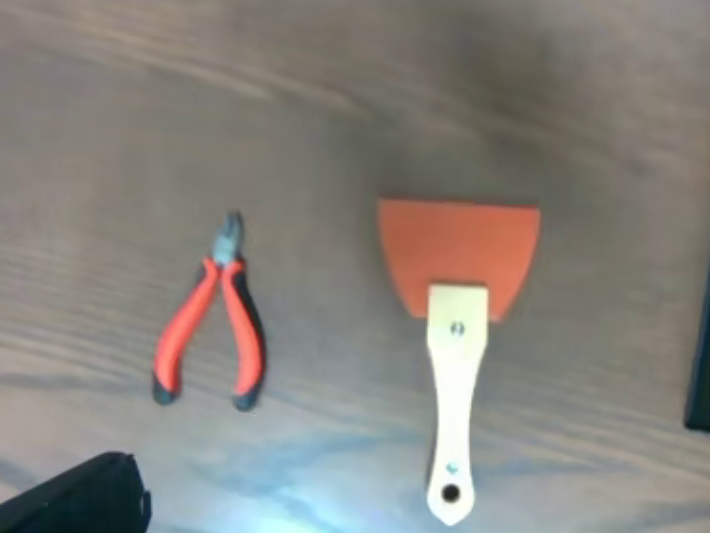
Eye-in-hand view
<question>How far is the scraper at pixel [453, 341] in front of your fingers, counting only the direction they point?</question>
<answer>roughly 8.8 inches</answer>
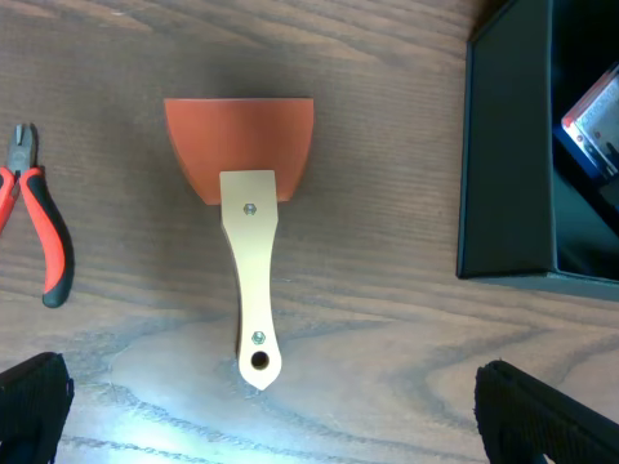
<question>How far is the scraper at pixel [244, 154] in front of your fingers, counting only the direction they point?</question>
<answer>roughly 7.4 inches</answer>
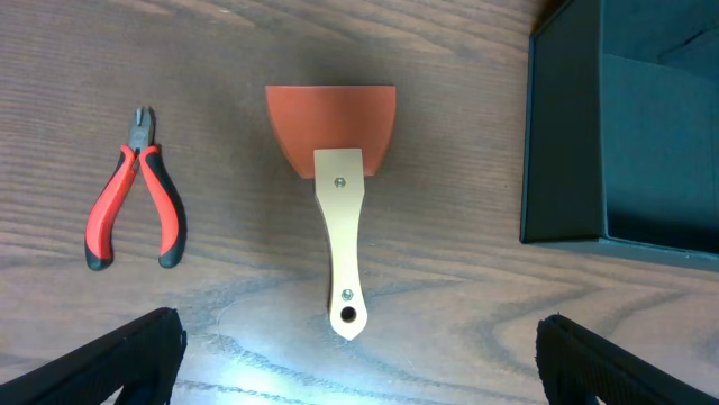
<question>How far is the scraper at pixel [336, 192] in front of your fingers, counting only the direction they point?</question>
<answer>roughly 6.2 inches</answer>
